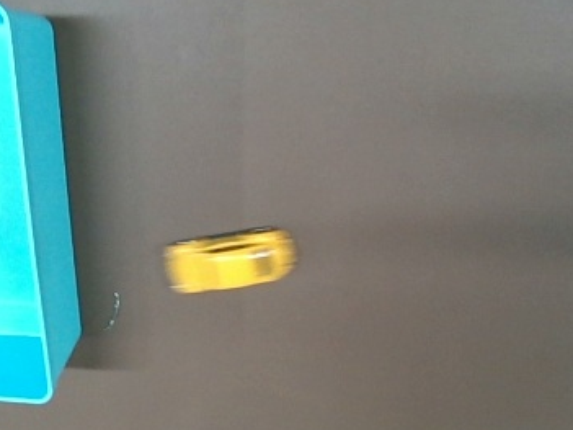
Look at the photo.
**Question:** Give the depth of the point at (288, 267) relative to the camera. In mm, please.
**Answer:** Estimated at 575 millimetres.

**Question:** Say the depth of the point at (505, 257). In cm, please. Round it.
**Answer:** The depth is 57 centimetres.

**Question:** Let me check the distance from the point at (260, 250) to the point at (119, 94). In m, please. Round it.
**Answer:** Best guess: 0.18 metres.

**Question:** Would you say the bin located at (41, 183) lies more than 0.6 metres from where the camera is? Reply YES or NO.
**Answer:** NO.

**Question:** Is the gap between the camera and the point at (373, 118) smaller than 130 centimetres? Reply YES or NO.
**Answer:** YES.

